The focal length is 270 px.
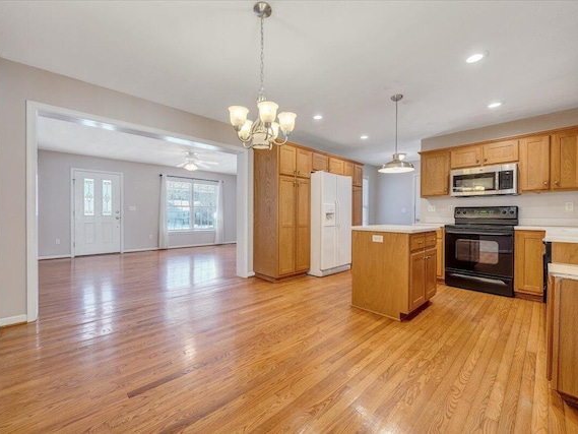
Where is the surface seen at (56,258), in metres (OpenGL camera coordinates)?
(-5.52, -0.99, -6.28)

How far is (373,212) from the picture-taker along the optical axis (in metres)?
8.05

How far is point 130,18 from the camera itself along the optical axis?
205cm

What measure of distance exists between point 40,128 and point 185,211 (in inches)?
165

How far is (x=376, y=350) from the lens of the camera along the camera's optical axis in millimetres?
2171

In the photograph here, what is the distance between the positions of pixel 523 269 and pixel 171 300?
4.59m

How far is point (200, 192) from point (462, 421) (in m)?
8.57

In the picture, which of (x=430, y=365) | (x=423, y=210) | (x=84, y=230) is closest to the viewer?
(x=430, y=365)

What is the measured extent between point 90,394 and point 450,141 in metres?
5.67

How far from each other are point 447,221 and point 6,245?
597 cm

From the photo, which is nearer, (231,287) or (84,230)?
(231,287)

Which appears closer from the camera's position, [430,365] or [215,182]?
[430,365]

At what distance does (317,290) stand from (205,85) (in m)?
3.03

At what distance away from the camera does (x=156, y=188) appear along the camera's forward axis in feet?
25.8

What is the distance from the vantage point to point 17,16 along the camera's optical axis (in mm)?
2052

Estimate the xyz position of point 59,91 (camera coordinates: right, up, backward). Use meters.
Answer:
(-2.47, 1.34, -2.84)

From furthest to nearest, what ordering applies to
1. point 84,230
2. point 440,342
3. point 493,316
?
point 84,230, point 493,316, point 440,342

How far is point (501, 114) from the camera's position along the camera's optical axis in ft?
12.7

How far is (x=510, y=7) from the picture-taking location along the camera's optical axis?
1.93m

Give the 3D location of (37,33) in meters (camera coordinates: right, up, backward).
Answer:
(-2.12, 1.54, -2.22)

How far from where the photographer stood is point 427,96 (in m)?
3.33

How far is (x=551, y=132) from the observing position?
11.7ft
